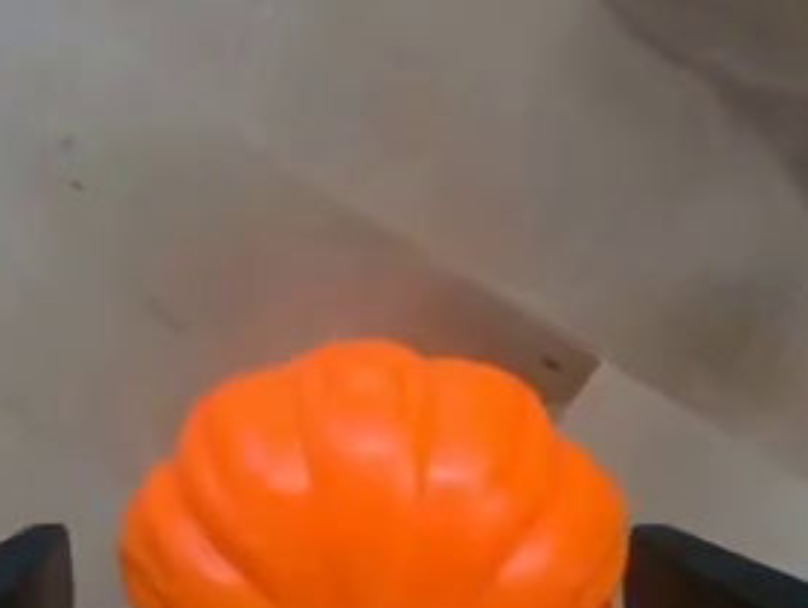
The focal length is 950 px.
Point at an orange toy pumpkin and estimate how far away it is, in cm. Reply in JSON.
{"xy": [379, 528], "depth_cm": 8.1}
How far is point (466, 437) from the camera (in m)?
0.084
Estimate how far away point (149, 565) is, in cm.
8.7
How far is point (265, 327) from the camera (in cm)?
11.4
